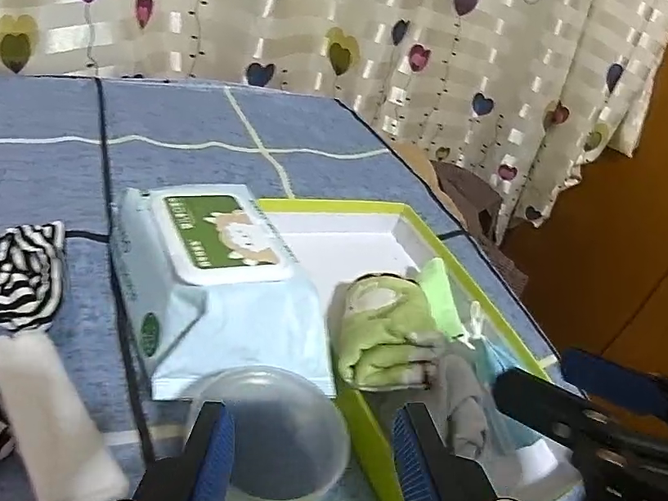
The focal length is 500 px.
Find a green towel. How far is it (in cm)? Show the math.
Pixel: (387, 347)
Endpoints: (339, 332), (441, 332)
Size in the image = 441 - 339 = 102 px
Real size ≈ 6.3 cm
Distance from the camera = focal length × real size / size in the image = 500 × 6.3 / 102 = 30.9 cm
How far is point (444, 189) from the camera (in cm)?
95.0
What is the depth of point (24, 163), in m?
0.382
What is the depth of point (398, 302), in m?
0.313
